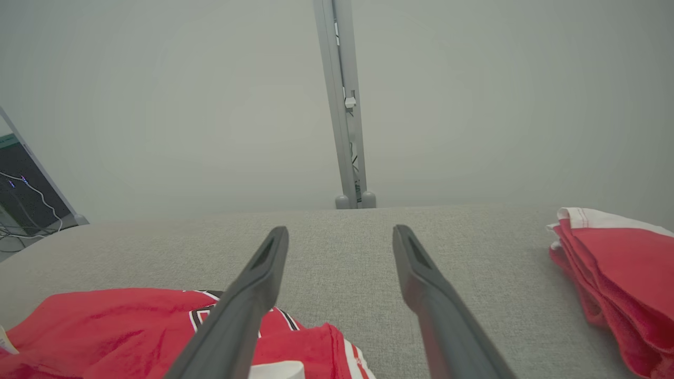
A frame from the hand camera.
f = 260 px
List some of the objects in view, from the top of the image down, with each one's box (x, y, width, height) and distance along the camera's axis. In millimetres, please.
grey metal post: [313, 0, 45, 209]; 624 mm
grey metal post: [333, 0, 35, 192]; 566 mm
red jersey: [0, 288, 374, 91]; 214 mm

